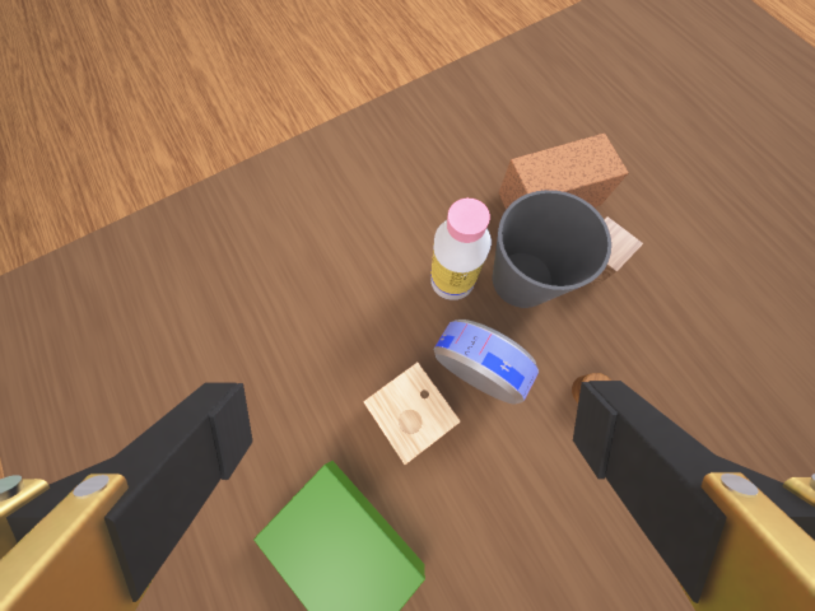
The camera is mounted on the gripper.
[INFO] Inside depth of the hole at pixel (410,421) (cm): 0.5
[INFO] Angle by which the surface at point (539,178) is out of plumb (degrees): 90
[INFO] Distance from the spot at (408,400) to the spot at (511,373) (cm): 8.9
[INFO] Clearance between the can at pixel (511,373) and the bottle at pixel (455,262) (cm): 3.5
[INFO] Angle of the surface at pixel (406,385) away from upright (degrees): 90
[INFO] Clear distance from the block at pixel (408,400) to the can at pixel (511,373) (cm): 1.6
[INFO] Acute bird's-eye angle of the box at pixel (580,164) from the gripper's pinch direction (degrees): 17
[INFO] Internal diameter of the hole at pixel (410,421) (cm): 2.0
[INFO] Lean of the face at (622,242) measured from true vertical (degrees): 90
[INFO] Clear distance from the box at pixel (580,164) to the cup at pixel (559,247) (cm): 1.7
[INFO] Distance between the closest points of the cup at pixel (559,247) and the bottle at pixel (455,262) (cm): 0.6
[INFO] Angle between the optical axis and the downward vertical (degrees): 18
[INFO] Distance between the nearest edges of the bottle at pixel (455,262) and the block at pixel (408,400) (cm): 7.8
